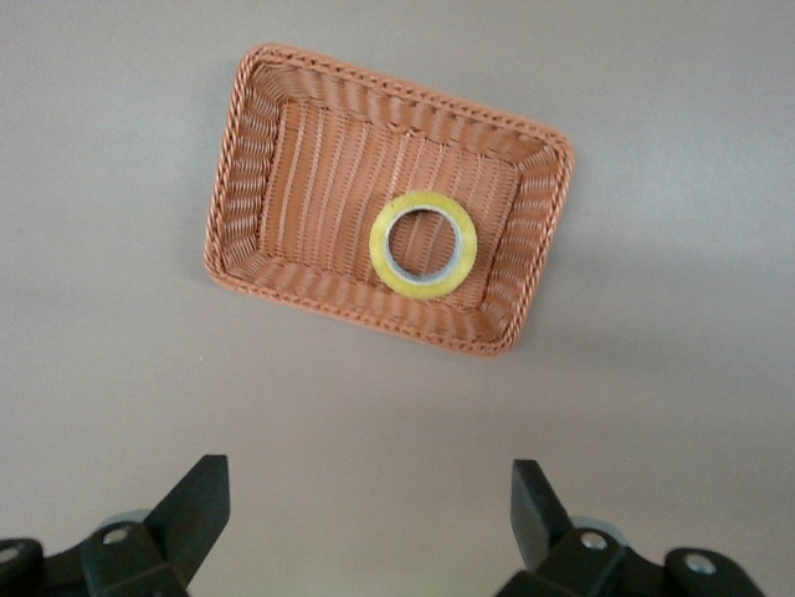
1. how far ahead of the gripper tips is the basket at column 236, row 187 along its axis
Approximately 13.8 inches.
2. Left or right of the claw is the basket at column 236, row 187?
Easy: left.
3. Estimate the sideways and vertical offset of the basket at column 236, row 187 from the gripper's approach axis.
You'd move 6.4 inches to the left and 6.0 inches up.
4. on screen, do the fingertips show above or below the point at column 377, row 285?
In the shot, the fingertips are below the point at column 377, row 285.
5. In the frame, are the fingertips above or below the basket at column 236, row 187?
The fingertips appear below the basket at column 236, row 187 in the frame.
